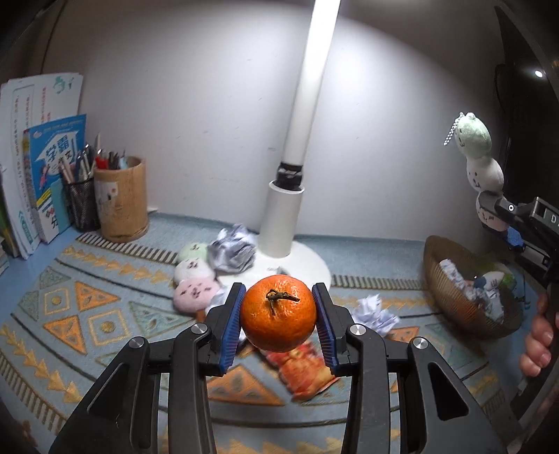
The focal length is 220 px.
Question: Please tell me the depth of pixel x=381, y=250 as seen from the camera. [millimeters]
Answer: 419 mm

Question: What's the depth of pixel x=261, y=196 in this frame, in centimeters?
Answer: 37.5 cm

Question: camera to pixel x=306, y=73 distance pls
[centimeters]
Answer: 21.7 cm

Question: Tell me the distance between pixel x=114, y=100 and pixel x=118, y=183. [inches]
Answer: 8.2 in

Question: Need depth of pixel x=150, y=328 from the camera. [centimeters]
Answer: 20.1 cm

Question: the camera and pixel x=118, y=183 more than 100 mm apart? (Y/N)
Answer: Y

